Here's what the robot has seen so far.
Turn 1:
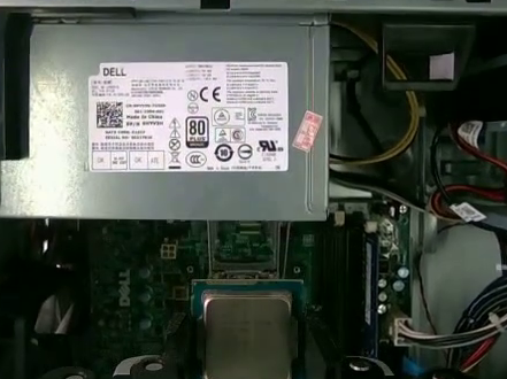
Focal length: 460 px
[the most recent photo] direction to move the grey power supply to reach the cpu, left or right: right
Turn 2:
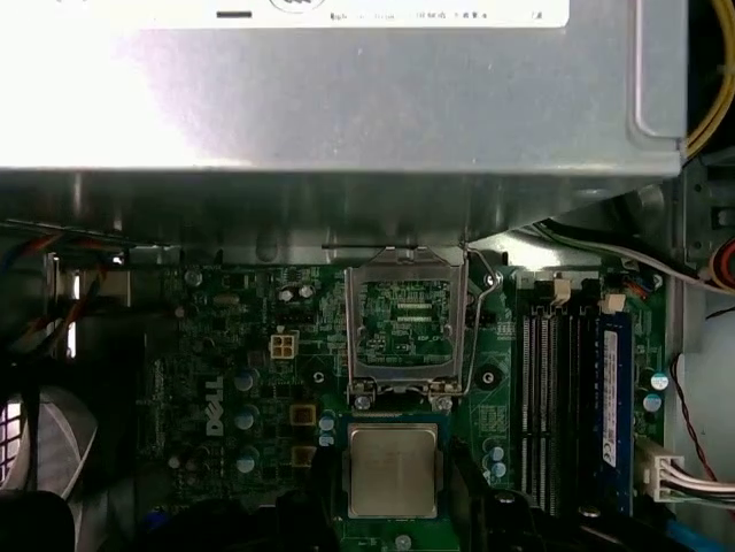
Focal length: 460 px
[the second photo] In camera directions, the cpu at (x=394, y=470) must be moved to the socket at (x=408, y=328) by 0.9 centimetres right, 4.2 centimetres up and 5.2 centimetres forward.
